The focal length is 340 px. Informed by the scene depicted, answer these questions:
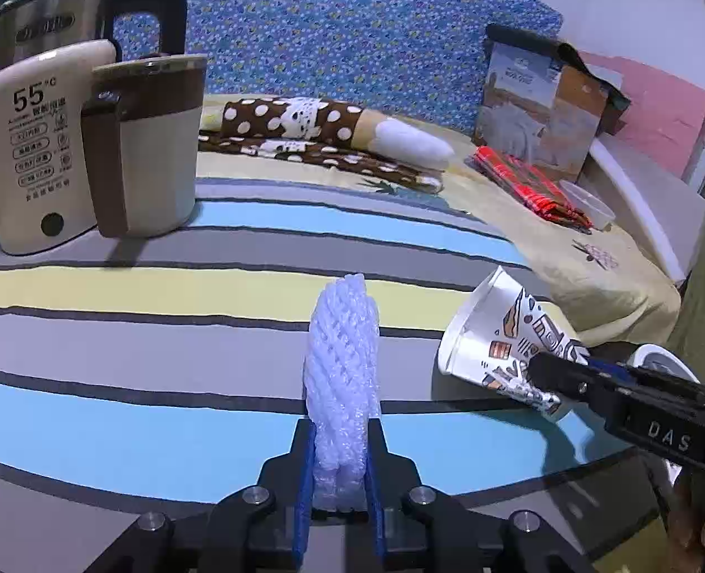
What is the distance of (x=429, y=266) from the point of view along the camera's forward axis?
271 mm

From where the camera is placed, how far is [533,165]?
1.054 metres

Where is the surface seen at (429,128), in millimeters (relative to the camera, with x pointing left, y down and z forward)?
(-303, -635, 1244)

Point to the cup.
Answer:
(506, 340)

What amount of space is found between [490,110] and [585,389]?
138.6cm

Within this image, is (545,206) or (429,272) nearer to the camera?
(429,272)

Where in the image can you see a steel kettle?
(50, 22)

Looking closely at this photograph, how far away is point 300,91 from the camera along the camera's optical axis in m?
1.145

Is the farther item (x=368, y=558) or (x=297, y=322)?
(x=297, y=322)

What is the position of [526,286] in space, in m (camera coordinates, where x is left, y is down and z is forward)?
(-0.160, -0.004, 0.290)

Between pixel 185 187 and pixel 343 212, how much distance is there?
14.1 centimetres

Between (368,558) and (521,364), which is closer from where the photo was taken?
(368,558)

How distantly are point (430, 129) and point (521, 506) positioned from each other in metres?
1.345

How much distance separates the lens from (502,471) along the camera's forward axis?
0.140 meters

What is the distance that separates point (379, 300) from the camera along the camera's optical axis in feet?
0.728

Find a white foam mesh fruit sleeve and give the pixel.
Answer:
[344, 362]

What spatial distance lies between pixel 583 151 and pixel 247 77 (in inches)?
50.30

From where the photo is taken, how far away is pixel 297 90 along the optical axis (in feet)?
3.738

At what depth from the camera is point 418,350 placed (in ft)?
0.634
